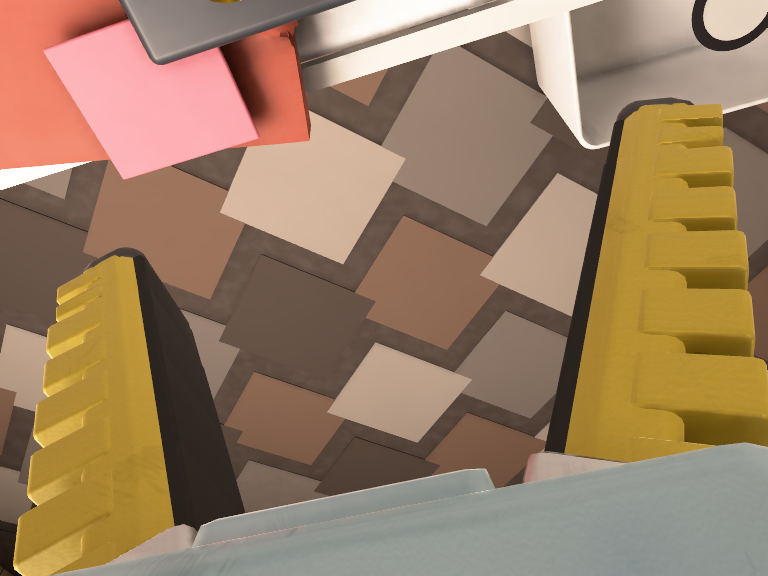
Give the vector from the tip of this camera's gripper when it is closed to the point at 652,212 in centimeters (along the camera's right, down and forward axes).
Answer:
(4.2, 0.2, -4.9)

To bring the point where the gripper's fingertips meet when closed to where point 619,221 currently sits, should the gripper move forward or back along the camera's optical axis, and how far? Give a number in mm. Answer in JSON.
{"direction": "back", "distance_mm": 47}

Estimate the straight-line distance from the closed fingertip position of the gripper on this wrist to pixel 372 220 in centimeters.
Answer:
119.5

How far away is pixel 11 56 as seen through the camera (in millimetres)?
330

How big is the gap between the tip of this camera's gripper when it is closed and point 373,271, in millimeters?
1265

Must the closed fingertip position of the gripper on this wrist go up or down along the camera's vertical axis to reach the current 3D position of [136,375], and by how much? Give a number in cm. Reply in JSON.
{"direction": "down", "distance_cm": 2.8}

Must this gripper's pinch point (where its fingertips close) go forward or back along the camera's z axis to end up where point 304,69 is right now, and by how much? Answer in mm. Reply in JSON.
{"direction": "forward", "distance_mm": 224}

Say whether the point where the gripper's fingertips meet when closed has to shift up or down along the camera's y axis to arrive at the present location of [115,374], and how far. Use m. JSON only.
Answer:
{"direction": "down", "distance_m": 0.028}

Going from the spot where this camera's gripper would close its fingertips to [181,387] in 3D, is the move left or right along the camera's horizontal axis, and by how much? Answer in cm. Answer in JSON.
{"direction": "left", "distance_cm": 3.5}

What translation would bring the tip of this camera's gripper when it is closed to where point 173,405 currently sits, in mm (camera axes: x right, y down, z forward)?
(-32, 32, -47)

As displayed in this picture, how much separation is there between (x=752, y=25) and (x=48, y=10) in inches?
34.65

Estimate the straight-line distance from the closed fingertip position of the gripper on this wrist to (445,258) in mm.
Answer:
1257

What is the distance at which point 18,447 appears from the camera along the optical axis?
1759 millimetres

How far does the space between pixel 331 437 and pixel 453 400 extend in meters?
0.382

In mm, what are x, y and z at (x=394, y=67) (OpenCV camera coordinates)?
(20, -418, 1128)

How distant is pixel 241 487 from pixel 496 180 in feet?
4.172

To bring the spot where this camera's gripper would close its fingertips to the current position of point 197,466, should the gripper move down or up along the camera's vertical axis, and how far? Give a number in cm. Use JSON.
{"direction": "down", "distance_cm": 4.0}

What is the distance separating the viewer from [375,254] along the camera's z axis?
1381 mm

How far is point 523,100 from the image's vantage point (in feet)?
3.829

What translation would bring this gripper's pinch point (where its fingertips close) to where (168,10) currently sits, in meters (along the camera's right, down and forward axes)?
(-0.105, -0.124, 0.155)
